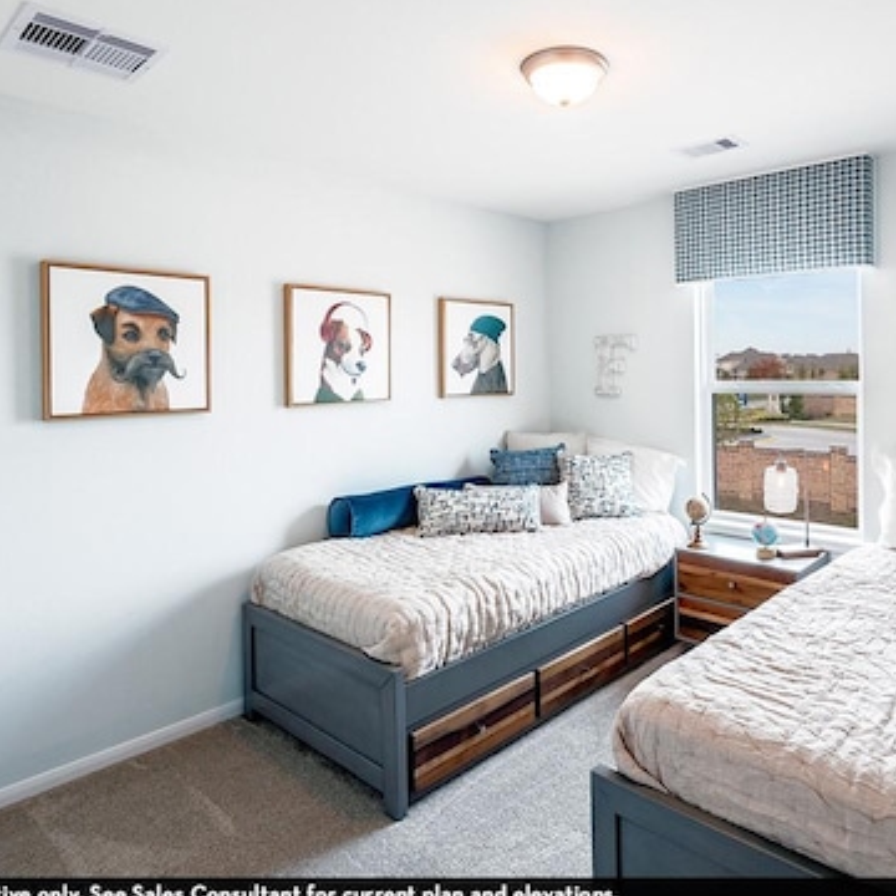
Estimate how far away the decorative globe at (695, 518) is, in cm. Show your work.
Edge pixels: (697, 494), (697, 548)
Real size: about 28.8 cm
Size in the image = 548 - 494 = 54 px
Focal length: about 700 px
Distance from the camera = focal length * real size / size in the image = 700 * 28.8 / 54 = 373.3 cm
